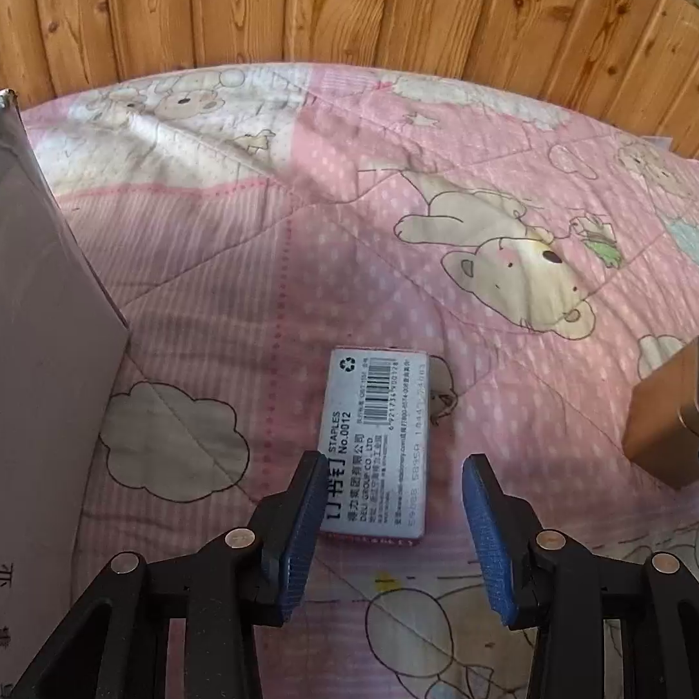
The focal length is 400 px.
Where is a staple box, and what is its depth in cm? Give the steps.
Pixel: (378, 443)
Opposite edges: (318, 442), (427, 446)
Size in the image = sqrt((427 - 318)**2 + (446 - 442)**2) = 109 px
True size ~ 3.5 cm
Distance = focal length * true size / size in the image = 400 * 3.5 / 109 = 12.8 cm
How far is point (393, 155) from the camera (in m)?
0.227
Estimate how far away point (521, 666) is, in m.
0.108
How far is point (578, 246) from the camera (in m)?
0.218
